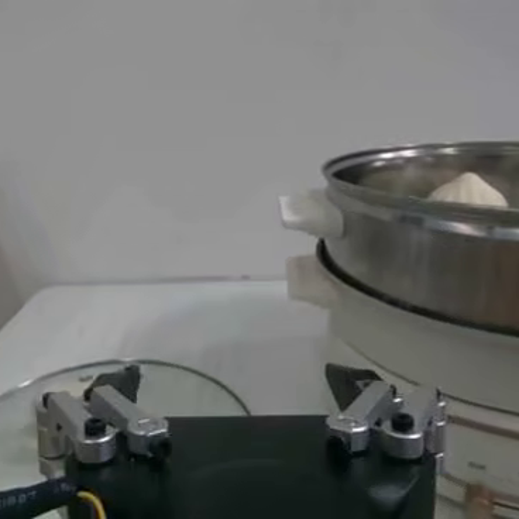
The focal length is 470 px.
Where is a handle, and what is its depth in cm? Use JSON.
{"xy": [310, 215], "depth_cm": 34.8}
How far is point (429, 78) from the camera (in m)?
0.61
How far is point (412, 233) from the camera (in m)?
0.28
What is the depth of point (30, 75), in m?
0.65
